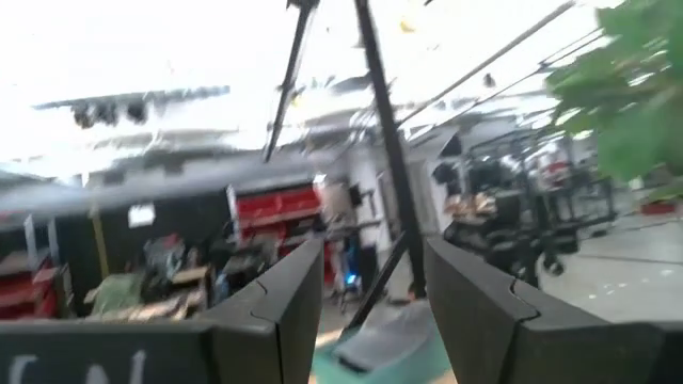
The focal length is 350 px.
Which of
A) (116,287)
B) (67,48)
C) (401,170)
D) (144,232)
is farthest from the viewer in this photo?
(144,232)

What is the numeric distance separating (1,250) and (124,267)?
1156mm

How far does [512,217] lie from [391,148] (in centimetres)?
32.5

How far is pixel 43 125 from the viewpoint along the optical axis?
361.0 cm

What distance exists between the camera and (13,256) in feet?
11.269

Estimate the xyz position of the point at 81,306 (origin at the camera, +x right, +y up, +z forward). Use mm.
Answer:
(-2608, -1103, 3390)

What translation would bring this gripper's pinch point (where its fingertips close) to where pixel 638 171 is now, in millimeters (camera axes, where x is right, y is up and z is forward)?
(137, 31, 61)

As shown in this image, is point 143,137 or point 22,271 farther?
point 143,137

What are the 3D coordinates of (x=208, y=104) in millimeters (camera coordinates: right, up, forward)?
(-1557, 1051, 3947)

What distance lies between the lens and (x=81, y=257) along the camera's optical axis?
3.604m

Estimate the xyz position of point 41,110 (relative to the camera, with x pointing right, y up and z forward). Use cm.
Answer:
(-310.3, 87.2, 349.5)

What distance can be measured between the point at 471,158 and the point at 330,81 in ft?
6.743

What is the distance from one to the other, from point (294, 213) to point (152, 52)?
2.271m

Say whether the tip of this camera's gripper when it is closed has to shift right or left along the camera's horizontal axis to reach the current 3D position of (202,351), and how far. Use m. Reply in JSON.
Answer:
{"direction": "left", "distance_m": 0.025}

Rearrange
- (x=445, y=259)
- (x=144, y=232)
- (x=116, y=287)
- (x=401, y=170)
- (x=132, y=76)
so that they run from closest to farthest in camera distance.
(x=445, y=259) → (x=401, y=170) → (x=116, y=287) → (x=132, y=76) → (x=144, y=232)

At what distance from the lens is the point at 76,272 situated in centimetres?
352.3

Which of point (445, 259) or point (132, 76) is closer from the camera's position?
point (445, 259)

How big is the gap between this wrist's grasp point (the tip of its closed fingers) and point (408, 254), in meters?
0.739

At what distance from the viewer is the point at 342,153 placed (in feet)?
16.215

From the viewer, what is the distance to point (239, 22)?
317.4cm

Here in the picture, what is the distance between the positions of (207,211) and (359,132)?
7.412ft

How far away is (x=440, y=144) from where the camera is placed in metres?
4.665

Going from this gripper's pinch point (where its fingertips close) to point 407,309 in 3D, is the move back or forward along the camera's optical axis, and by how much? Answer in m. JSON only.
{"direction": "forward", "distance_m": 0.519}

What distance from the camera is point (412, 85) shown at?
4.139 m

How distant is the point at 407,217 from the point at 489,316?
75.8 centimetres

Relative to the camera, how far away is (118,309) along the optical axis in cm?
226.6
